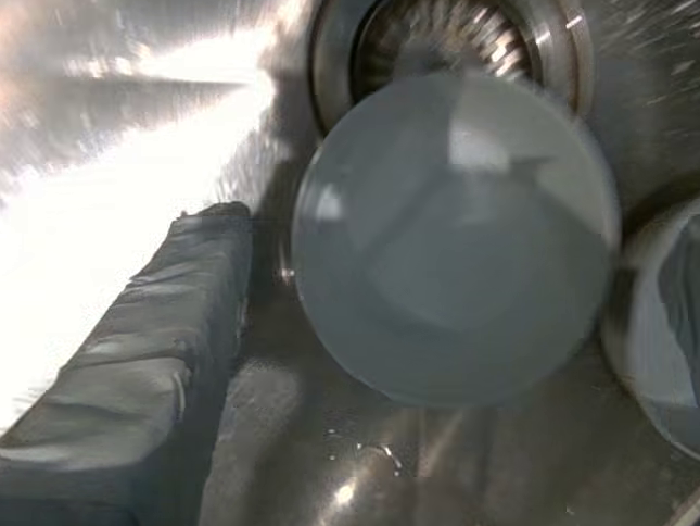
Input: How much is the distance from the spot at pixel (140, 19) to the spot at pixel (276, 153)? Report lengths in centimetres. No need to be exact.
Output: 7 cm
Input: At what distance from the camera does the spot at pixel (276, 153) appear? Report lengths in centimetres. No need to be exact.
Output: 28 cm
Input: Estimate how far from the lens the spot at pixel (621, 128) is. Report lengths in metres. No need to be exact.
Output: 0.30 m
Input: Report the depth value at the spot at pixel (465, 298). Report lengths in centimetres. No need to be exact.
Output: 28 cm
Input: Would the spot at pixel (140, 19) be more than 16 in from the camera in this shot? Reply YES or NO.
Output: NO
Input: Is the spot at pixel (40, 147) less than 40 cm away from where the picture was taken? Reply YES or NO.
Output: YES
